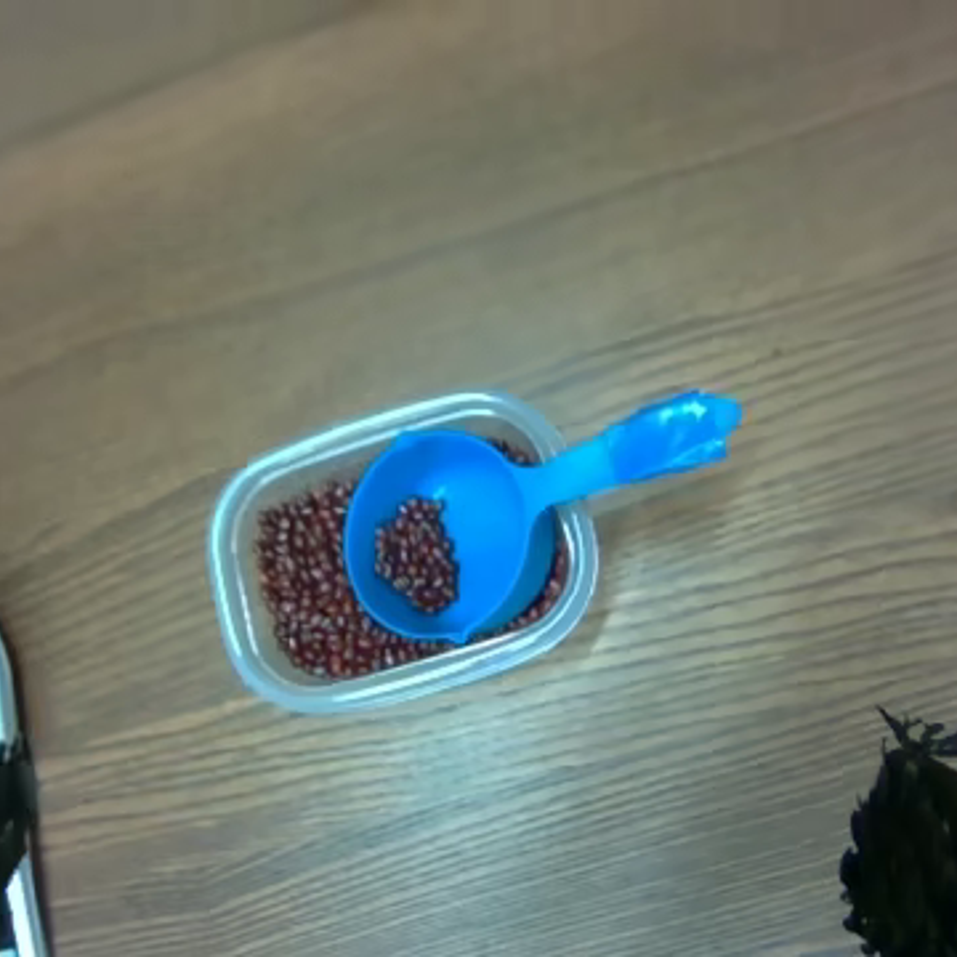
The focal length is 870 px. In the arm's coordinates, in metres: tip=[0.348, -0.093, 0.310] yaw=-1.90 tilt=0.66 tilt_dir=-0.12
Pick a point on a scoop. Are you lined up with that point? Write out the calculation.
Scoop: pixel (455, 540)
Where the gripper would land if lowered vertically: (562, 697)
Error right in the image ~ -0.046 m
Error up in the image ~ 0.071 m
Image right, in the arm's axes = (cos(yaw), sin(yaw)) = (cos(-1.90), sin(-1.90)) = (-0.323, -0.946)
Image up, in the arm's axes = (-sin(yaw), cos(yaw)) = (0.946, -0.323)
Move = error right * image right + error up * image up = -0.046 * (-0.323, -0.946) + 0.071 * (0.946, -0.323) = (0.082, 0.021) m
Goal = tip + move = (0.348, -0.093) + (0.082, 0.021) = (0.430, -0.072) m
Length of the move = sqrt(0.082**2 + 0.021**2) = 0.085 m
Lined up (within 0.02 m)? 0.085 >= 0.02, so no
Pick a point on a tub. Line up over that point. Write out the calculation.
Tub: pixel (248, 639)
Where the gripper would land if lowered vertically: (562, 697)
Error right in the image ~ -0.129 m
Error up in the image ~ 0.025 m
Image right, in the arm's axes = (cos(yaw), sin(yaw)) = (cos(-1.90), sin(-1.90)) = (-0.323, -0.946)
Image up, in the arm's axes = (-sin(yaw), cos(yaw)) = (0.946, -0.323)
Move = error right * image right + error up * image up = -0.129 * (-0.323, -0.946) + 0.025 * (0.946, -0.323) = (0.065, 0.114) m
Goal = tip + move = (0.348, -0.093) + (0.065, 0.114) = (0.413, 0.021) m
Length of the move = sqrt(0.065**2 + 0.114**2) = 0.131 m
Lined up before moving (within 0.02 m)? 0.131 >= 0.02, so no
